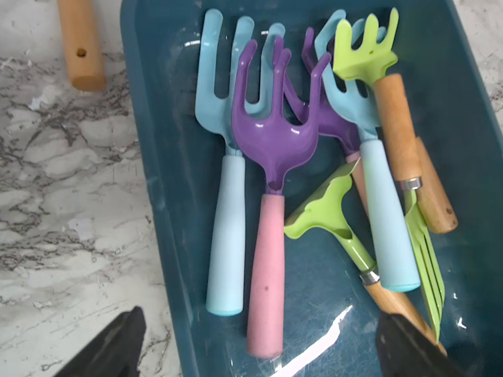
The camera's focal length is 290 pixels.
If a vertical line is drawn on the image halfway between the wooden handle near x=78, y=19 and the pink handle near x=265, y=328, is the pink handle near x=265, y=328 to its right or left?
Answer: right
If something is placed just right of the pink handle near x=265, y=328 in the picture, is it on the side of the pink handle near x=265, y=328 that faces the wooden handle near x=78, y=19?
Answer: no
